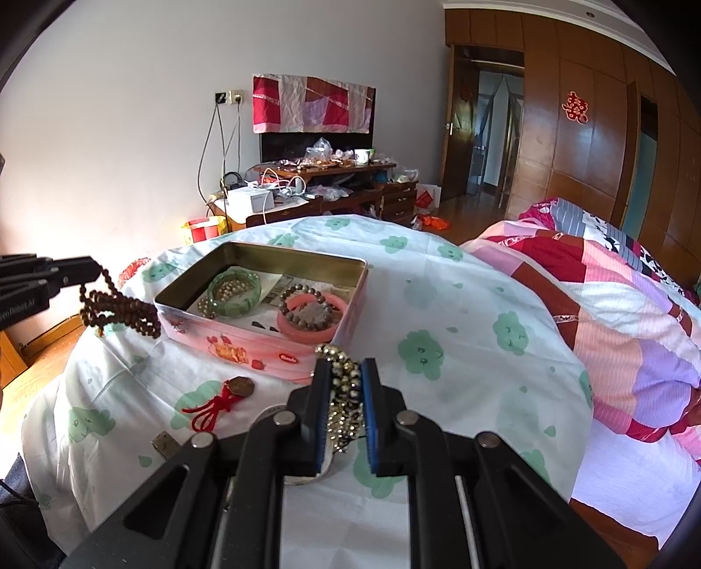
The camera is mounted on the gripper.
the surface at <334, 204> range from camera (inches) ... 57.9
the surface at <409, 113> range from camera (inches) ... 80.2
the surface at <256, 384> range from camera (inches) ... 8.5
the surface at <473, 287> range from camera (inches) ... 13.2
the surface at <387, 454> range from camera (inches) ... 2.5
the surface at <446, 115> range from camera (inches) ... 94.1
